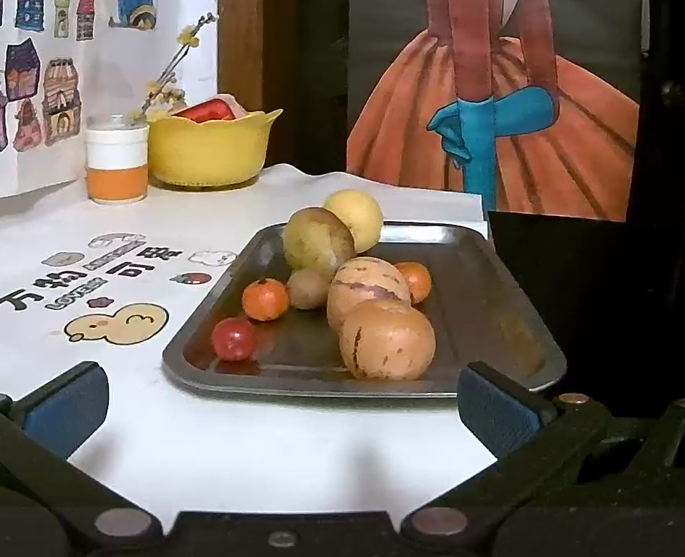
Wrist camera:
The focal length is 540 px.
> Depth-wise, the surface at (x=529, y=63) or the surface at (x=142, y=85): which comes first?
the surface at (x=142, y=85)
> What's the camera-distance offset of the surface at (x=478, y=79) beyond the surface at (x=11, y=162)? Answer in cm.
48.8 centimeters
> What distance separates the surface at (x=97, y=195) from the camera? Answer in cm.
61.6 centimeters
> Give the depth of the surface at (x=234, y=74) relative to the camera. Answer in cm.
82.2 centimeters
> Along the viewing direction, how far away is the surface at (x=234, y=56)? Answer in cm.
81.1 centimeters
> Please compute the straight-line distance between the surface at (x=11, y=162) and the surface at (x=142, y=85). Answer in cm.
30.5 centimeters
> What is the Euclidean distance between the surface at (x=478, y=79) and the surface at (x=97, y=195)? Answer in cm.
72.4 centimeters
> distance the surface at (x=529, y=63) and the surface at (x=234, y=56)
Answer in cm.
55.8 centimeters
